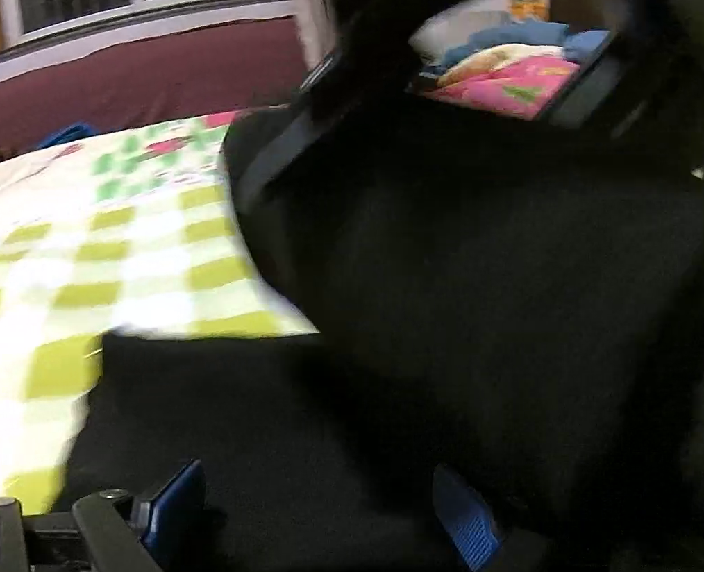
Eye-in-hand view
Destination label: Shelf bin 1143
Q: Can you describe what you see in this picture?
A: Your gripper with its two fingers is over black cloth-like material on a bed with a patterned sheet, with a pile of colourful fabric in the background.
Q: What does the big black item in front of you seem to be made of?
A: It seems to be made of fabric.
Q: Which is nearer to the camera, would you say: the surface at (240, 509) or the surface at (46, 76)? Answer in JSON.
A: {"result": "surface at (240, 509)"}
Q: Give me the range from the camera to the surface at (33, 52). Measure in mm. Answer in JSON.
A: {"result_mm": 1840}
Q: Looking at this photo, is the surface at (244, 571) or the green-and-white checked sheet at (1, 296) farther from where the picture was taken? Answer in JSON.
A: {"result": "green-and-white checked sheet at (1, 296)"}
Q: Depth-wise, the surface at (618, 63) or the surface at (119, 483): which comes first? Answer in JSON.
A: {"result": "surface at (618, 63)"}
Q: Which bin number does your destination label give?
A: The label gives bin number 1143.
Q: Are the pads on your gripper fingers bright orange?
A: No, they're blue.
